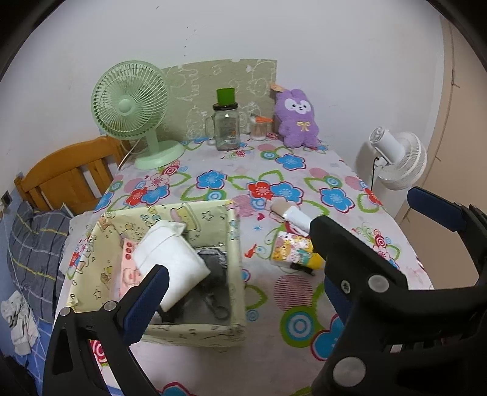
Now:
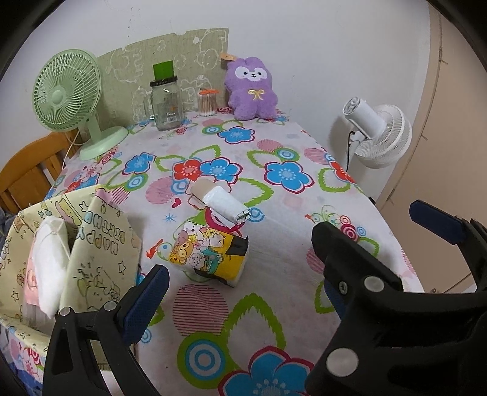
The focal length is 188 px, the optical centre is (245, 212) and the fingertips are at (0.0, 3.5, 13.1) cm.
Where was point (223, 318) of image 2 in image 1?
[310, 295]
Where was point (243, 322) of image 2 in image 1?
[322, 297]
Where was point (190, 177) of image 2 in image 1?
[266, 196]
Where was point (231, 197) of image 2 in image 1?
[304, 214]
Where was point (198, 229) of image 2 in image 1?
[290, 236]
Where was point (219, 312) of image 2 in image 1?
[307, 292]
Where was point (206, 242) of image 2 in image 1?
[297, 245]
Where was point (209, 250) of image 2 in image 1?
[301, 250]
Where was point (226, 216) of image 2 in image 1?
[302, 228]
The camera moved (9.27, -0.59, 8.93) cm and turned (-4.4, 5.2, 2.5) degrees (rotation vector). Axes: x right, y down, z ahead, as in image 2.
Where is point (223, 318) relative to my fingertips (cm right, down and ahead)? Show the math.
Same point in image 1: (310, 295)
Lens distortion: too large to triangulate
Estimated depth: about 15.4 cm
Right of the camera: about -2.0 cm
Down from the camera: about 9.8 cm
Offset = (right, down, depth) - fingertips = (-2.0, 9.8, 15.4) - (0.0, 3.5, 13.1) = (-2.0, 6.3, 2.3) cm
Would the fingertips close on that exact spot? no
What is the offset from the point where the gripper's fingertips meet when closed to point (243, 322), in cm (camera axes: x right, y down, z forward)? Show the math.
Same point in image 1: (322, 297)
Lens distortion: too large to triangulate
Estimated depth: about 15.2 cm
Right of the camera: about -0.2 cm
Down from the camera: about 10.1 cm
Offset = (right, down, depth) - fingertips = (-0.2, 10.1, 15.2) - (0.0, 3.5, 13.1) = (-0.2, 6.6, 2.1) cm
Would the fingertips close on that exact spot? no
